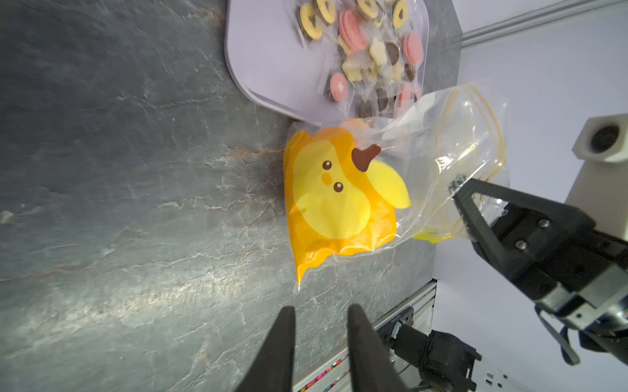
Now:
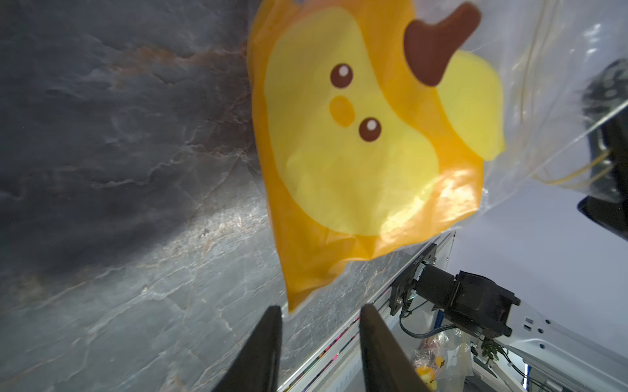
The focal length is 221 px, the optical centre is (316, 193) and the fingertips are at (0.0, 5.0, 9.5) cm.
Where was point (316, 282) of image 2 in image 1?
[310, 259]
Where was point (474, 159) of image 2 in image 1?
[389, 206]
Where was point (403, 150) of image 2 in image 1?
[353, 197]
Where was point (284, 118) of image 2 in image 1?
[301, 183]
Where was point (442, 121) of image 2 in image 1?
[369, 186]
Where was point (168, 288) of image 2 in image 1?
[220, 276]
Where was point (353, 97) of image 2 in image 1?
[331, 173]
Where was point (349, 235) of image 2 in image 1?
[328, 238]
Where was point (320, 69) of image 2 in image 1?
[318, 162]
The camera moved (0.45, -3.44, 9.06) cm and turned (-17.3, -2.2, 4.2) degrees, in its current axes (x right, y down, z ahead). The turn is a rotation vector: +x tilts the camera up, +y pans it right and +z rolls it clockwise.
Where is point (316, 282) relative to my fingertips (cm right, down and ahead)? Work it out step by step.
Match in image 1: (310, 259)
Lens distortion: small
Corrected for the turn = (310, 259) rotated by (17.3, 2.2, -4.2) degrees = (321, 190)
Shift in y = 190 - 282 = -92 px
Pixels from centre = 190 - 193 = -3 px
Depth = (focal length · move down - pixels from centre · move ahead) / shift = (221 · (-3.44) - (-3) · 9.06) / (-92) = (-760.24 - (-27.18)) / (-92) = -733.06 / (-92) = 8.0 cm
Right of the camera ≈ 0.0 cm
Down from the camera ≈ 3.0 cm
Offset = (right, down, depth) - fingertips = (0.0, 3.0, 8.0) - (0.0, 5.0, 9.5) = (0.0, -2.0, -1.5) cm
Would the fingertips close on that exact spot? no
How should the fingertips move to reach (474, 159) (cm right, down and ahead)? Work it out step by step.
Match in image 1: (389, 206)
Lens distortion: small
Corrected for the turn = (389, 206) rotated by (17.3, 2.2, -4.2) degrees = (399, 132)
Shift in x = 399 - 474 = -75 px
Pixels from centre = 399 - 316 = 83 px
Depth = (focal length · move right - pixels from centre · move ahead) / shift = (221 · 0.45 - 83 · 9.06) / (-75) = (99.45 - 751.98) / (-75) = -652.53 / (-75) = 8.7 cm
Right of the camera = (x - centre x) · depth / focal length = (474 - 316) · 8.7 / 221 = 6.2 cm
Down from the camera = (y - centre y) · depth / focal length = (159 - 193) · 8.7 / 221 = -1.3 cm
Offset = (right, down, depth) - fingertips = (6.2, -1.3, 8.7) - (0.0, 5.0, 9.5) = (6.2, -6.3, -0.8) cm
Would the fingertips close on that exact spot? no
